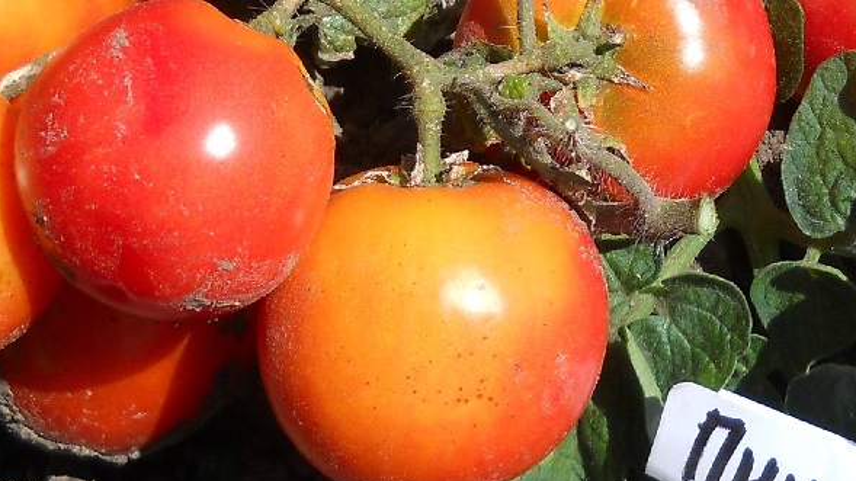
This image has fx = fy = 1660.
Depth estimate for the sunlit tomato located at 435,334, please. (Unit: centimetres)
~25.9 centimetres
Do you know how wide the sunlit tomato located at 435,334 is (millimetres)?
~57 millimetres
